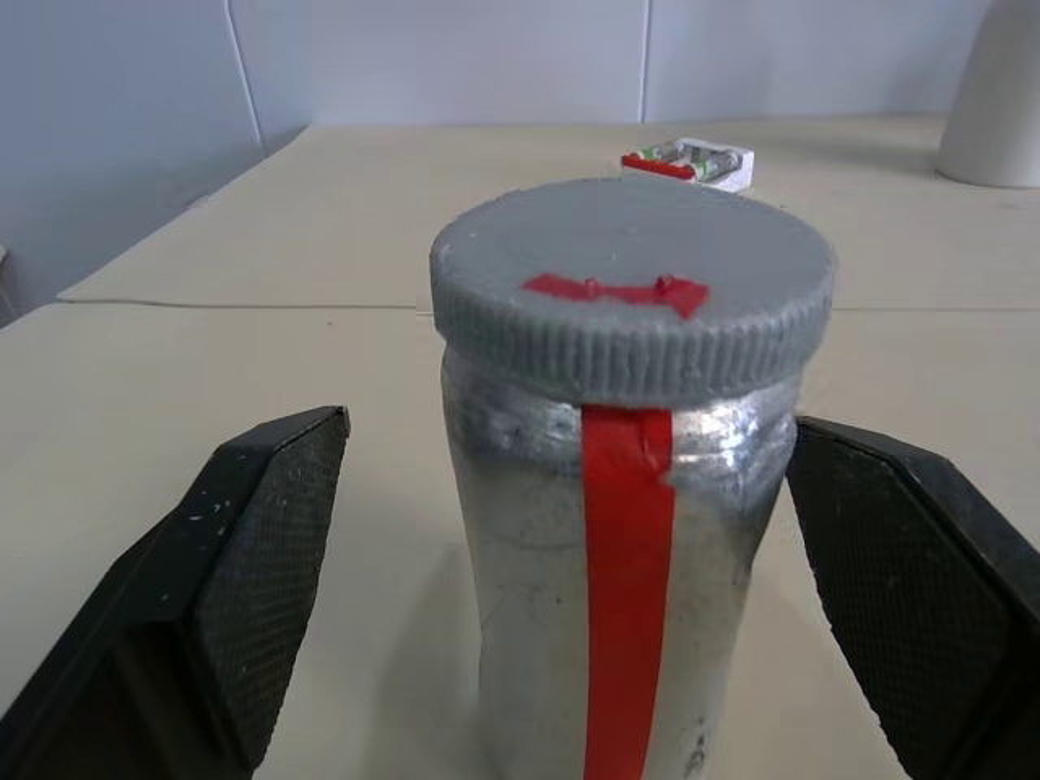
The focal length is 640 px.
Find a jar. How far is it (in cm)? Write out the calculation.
Location: (618, 553)
Opposite edges: (457, 479), (780, 479)
Apparent size = 780 - 457 = 323 px
Real size ≈ 3.7 cm
Distance from the camera = focal length × real size / apparent size = 640 × 3.7 / 323 = 7.3 cm
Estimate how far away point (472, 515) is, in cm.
8.0
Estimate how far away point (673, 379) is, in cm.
6.0
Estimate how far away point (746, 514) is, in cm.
7.1
